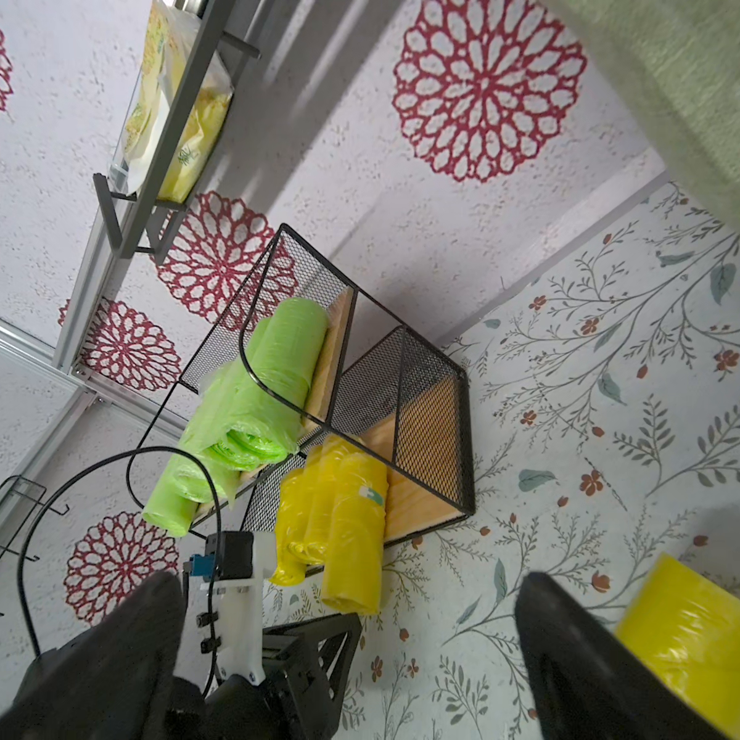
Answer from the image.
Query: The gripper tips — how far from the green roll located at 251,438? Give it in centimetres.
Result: 25 cm
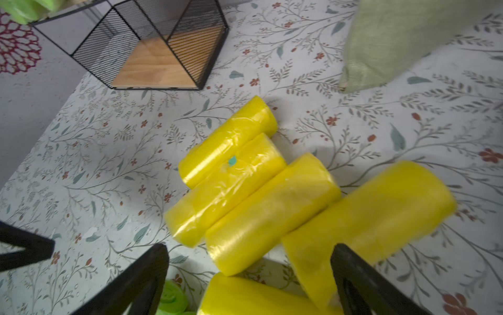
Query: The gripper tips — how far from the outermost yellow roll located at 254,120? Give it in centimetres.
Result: 15 cm
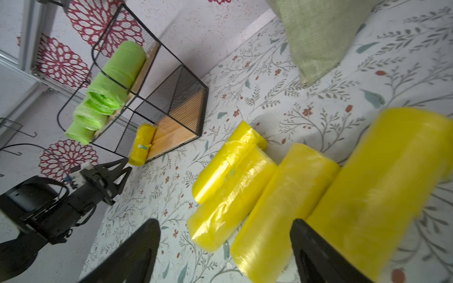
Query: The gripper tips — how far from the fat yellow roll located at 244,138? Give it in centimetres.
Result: 15 cm
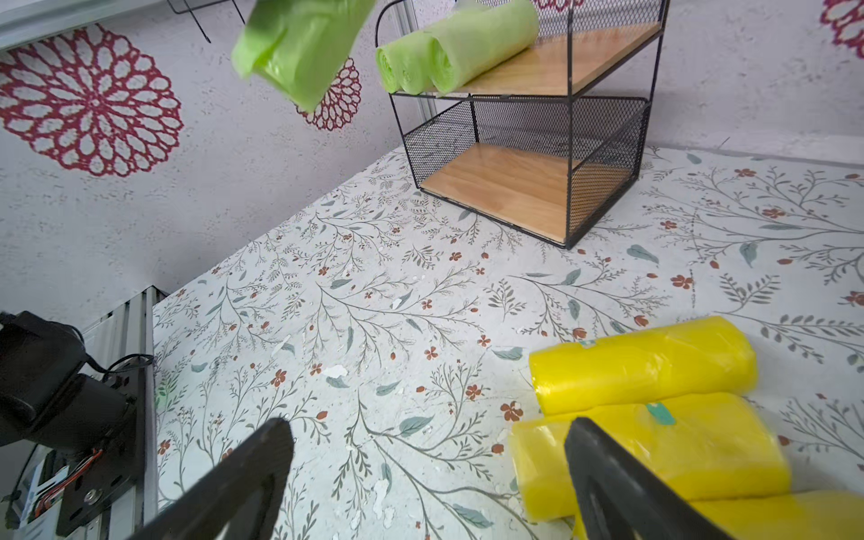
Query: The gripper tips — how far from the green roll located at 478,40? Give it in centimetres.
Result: 36 cm
